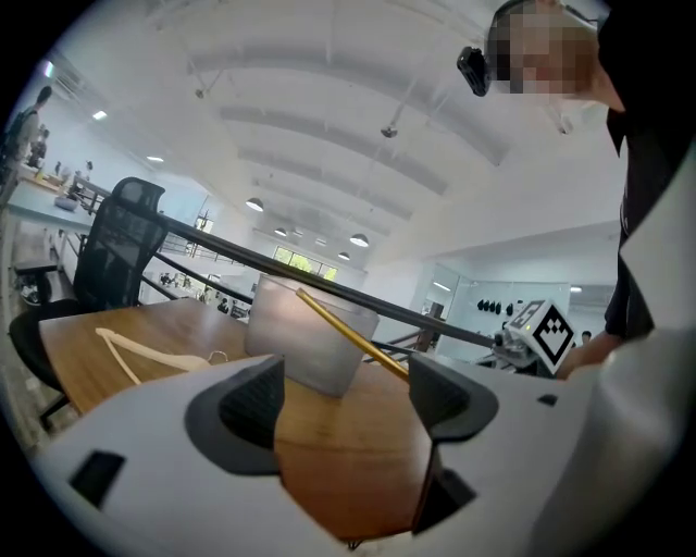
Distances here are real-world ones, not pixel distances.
Could you work out the distance between pixel (268,348) and pixel (283,175)?
=> 5.35 m
Pixel (268,348) — depth?
=> 0.40 m
What is the distance between pixel (207,237) and pixel (419,171), measured point to point?
=> 3.75 m
Would pixel (419,171) be farther from the viewpoint than pixel (283,175)? (Y/N)
=> N
How distant is pixel (395,200) from pixel (404,160)?
=> 1.36 m
